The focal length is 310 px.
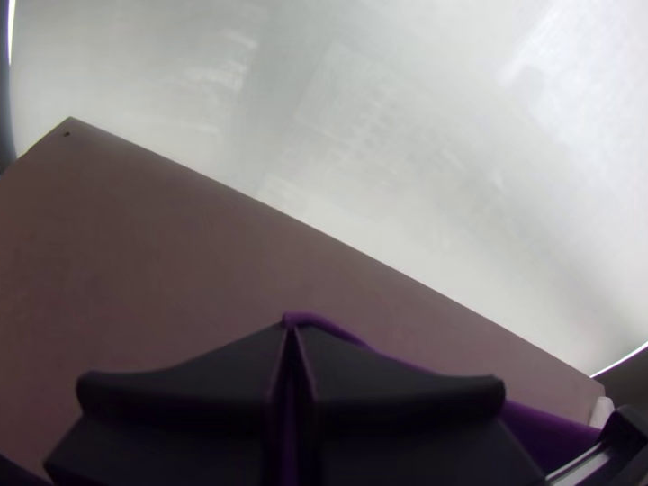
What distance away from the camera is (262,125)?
364 millimetres

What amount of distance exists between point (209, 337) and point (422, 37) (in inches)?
13.29

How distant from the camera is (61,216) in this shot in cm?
18.2

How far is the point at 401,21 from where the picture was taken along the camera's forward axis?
251 mm

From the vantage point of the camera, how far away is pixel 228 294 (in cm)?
22.0

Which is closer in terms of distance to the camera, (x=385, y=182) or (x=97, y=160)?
(x=97, y=160)

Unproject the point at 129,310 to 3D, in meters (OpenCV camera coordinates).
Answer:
(-0.130, 0.046, 0.176)

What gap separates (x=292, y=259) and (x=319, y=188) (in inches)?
6.92

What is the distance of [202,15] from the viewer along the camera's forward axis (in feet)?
0.865

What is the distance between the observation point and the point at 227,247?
243 millimetres

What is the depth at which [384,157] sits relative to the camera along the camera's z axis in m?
0.371

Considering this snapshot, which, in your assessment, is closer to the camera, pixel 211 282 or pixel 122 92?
pixel 211 282

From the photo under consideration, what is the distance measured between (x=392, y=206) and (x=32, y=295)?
0.414 metres

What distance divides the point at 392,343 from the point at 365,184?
215 mm

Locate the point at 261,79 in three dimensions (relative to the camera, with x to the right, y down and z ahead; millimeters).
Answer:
(-68, -190, 320)

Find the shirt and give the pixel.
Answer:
(544,431)

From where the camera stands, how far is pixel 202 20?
26.8cm

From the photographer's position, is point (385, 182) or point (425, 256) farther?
point (425, 256)
